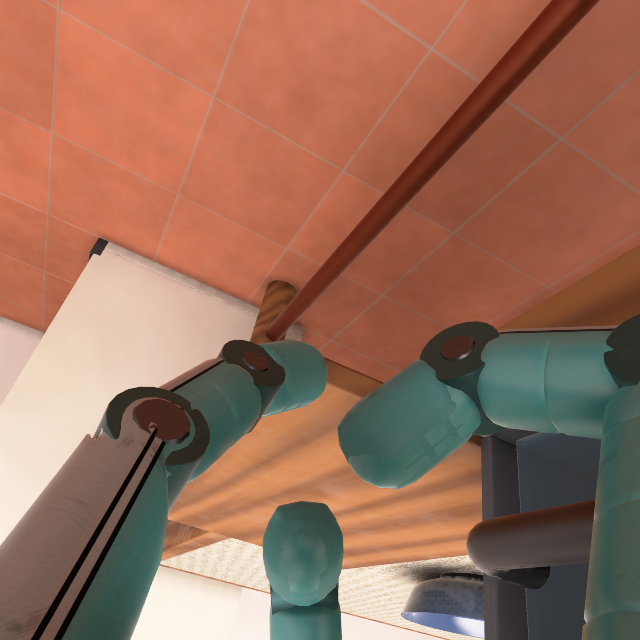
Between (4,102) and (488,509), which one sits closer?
(488,509)

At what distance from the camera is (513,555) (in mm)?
152

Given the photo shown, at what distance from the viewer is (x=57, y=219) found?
134.6 centimetres

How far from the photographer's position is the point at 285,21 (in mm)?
826

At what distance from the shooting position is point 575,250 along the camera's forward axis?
1.115 meters

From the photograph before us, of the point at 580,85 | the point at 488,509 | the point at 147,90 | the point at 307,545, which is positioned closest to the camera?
the point at 307,545

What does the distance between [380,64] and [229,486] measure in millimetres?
766

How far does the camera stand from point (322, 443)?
0.284 metres

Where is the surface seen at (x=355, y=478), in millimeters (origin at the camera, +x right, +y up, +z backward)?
(24, -106, -324)

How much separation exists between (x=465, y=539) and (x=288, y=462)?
0.596ft

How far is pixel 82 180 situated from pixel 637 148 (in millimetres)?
1218

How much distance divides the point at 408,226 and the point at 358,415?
3.590 feet

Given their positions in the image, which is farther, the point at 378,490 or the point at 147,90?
the point at 147,90

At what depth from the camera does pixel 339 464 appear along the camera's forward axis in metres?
0.308

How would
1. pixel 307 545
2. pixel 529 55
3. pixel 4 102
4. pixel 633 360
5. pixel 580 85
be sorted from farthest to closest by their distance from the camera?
pixel 4 102
pixel 580 85
pixel 529 55
pixel 307 545
pixel 633 360

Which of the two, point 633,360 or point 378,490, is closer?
point 633,360

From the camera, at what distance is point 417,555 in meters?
0.477

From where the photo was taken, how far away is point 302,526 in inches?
4.23

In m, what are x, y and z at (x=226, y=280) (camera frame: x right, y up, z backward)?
(-0.276, 0.117, -1.435)

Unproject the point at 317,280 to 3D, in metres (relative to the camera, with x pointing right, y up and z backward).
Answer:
(-0.005, 0.086, -1.055)

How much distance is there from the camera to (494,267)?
120.3 centimetres

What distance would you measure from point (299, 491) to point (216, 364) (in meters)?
0.290

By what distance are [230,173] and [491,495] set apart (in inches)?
39.92
